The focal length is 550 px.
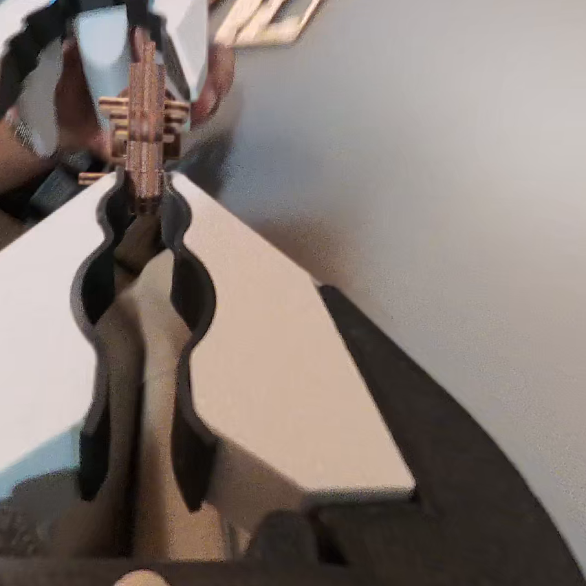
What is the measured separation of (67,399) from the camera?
7.0 cm

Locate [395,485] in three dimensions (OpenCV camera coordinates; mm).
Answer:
(10, 22, 73)

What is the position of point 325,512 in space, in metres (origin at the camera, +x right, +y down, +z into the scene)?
(0.002, 0.024, 0.069)

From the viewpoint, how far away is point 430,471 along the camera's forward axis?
0.248ft

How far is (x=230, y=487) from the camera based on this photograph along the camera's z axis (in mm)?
74

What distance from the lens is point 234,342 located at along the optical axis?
0.278 feet

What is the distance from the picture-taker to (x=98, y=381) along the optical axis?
7.4 centimetres

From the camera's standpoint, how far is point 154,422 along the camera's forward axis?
26.8 cm

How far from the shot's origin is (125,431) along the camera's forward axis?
0.273 m

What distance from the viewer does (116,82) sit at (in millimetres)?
232

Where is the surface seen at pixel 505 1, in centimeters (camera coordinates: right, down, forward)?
(7.2, -10.7, 21.6)

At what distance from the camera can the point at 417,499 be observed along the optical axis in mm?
73
